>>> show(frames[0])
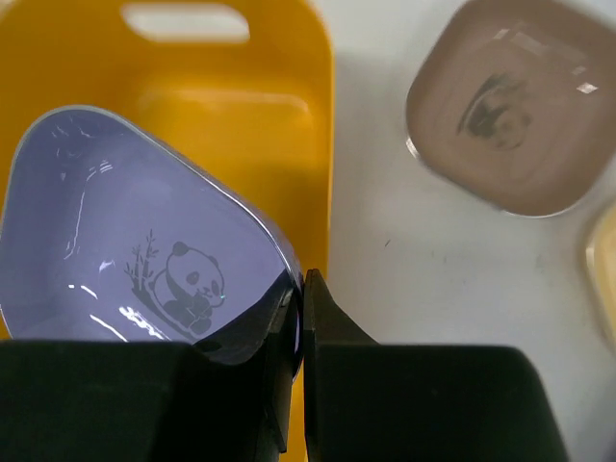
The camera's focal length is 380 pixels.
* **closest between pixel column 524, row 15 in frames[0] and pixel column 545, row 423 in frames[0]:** pixel column 545, row 423 in frames[0]
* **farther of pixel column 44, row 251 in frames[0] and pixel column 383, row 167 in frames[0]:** pixel column 383, row 167 in frames[0]
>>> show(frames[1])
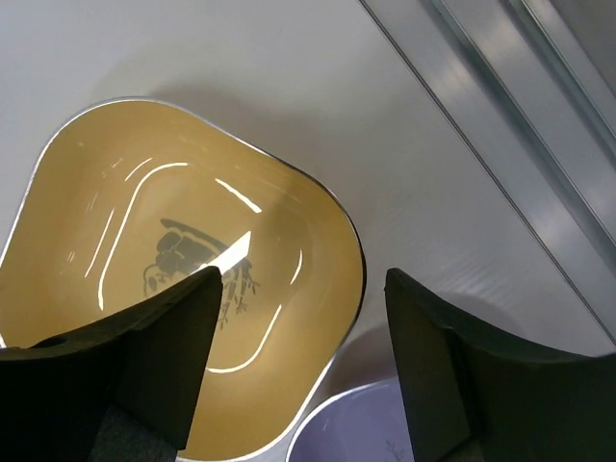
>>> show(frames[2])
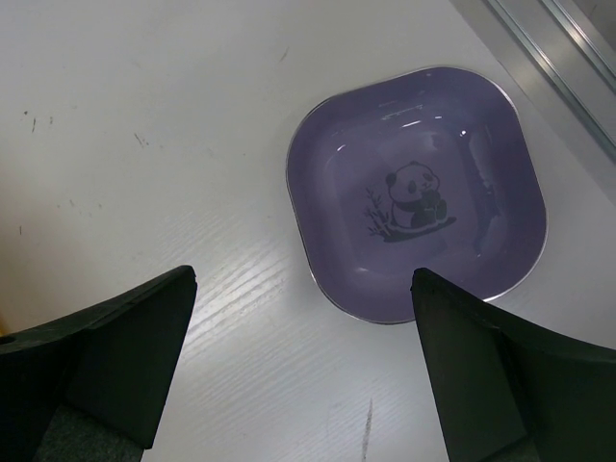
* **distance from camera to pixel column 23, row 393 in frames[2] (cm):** 6.3
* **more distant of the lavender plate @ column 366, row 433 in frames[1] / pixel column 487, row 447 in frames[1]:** lavender plate @ column 366, row 433 in frames[1]
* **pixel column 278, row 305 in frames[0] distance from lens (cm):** 10.1
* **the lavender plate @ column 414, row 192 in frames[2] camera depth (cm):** 25.7
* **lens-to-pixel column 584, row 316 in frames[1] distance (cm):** 18.9
